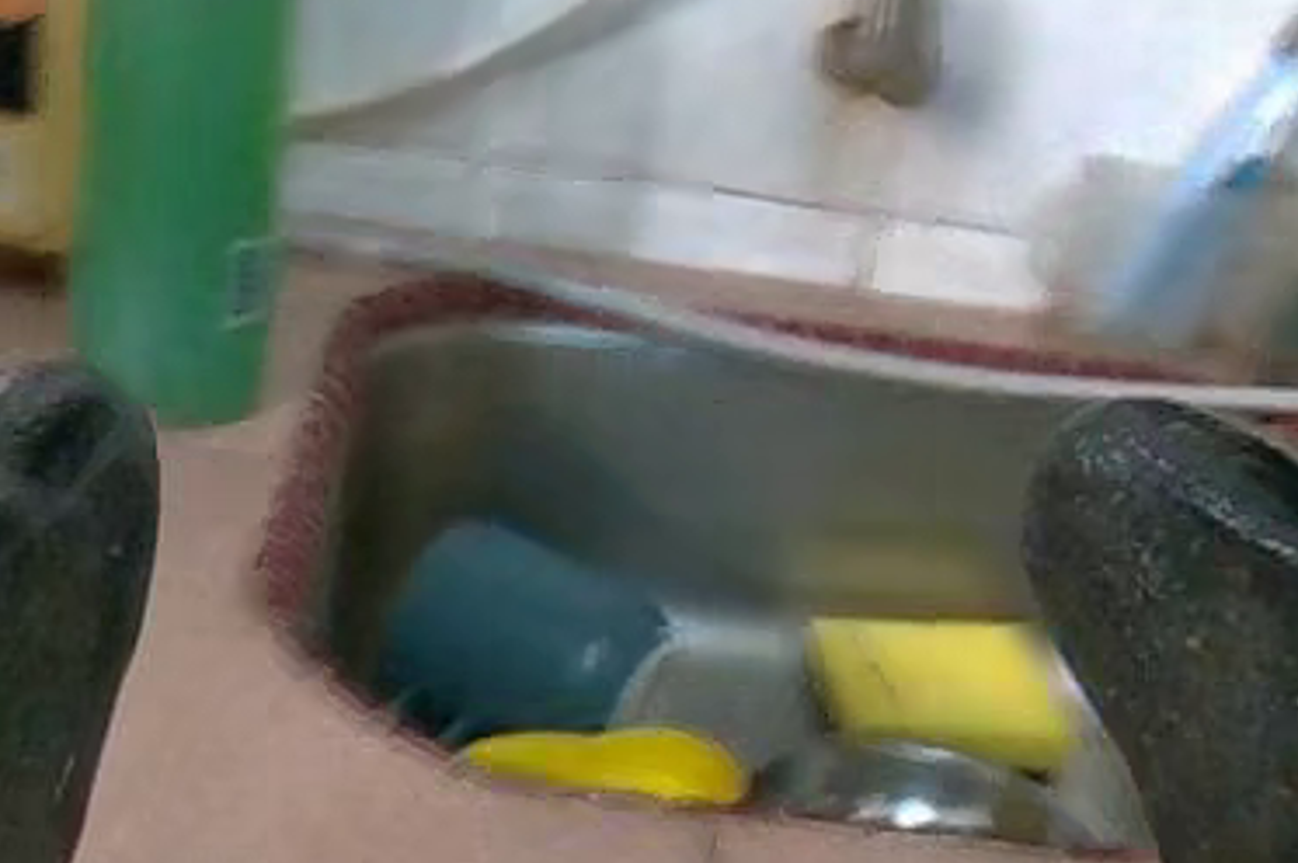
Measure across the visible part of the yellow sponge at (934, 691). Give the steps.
True size ≈ 10.3 cm
Edges: (819, 684), (1066, 700)
Size in the image = √((1066 − 819)² + (700 − 684)²) = 248 px
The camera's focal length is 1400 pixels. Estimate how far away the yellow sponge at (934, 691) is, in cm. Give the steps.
Depth = focal length × true size ÷ size in the image = 1400 × 10.3 ÷ 248 = 58.1 cm
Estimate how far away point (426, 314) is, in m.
0.57
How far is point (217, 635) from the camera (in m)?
0.31
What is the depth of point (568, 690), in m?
0.51
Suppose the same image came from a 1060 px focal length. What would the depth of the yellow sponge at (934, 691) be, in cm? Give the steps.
Depth = focal length × true size ÷ size in the image = 1060 × 10.3 ÷ 248 = 44.0 cm
